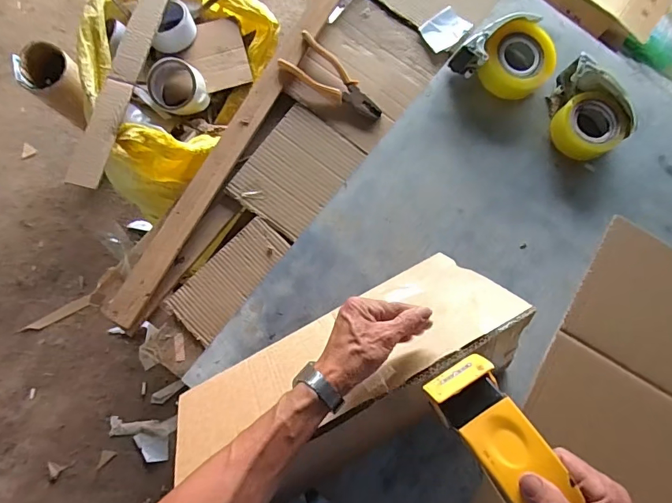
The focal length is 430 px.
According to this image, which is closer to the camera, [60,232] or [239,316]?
[239,316]

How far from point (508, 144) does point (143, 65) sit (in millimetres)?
644

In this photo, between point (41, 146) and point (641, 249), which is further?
point (41, 146)

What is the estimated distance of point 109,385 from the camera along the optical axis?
4.501 feet

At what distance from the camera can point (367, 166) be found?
731mm

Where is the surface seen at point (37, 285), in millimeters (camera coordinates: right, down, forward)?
(-969, 110, 1398)

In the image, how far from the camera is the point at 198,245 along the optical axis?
0.710 m

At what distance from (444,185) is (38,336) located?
1.373 m

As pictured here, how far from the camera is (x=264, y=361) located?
64.1cm

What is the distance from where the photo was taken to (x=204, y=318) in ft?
2.250

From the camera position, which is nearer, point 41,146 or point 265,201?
point 265,201

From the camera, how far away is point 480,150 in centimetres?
75.0

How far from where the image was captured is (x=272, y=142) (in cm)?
72.5

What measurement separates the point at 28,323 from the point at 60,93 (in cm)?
77.2

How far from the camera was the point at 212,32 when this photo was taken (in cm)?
78.5

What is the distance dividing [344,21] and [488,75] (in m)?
0.265

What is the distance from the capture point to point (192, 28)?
76.5 cm

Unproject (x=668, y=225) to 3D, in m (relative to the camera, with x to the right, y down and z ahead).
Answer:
(0.596, -0.047, 0.771)

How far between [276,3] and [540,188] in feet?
3.815

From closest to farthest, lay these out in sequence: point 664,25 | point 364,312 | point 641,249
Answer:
point 364,312 < point 641,249 < point 664,25

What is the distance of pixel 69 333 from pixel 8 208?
17.04 inches

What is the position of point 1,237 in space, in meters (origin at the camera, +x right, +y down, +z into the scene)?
(-1.071, -0.043, 1.378)

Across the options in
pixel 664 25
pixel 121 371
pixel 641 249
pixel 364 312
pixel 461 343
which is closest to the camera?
pixel 364 312
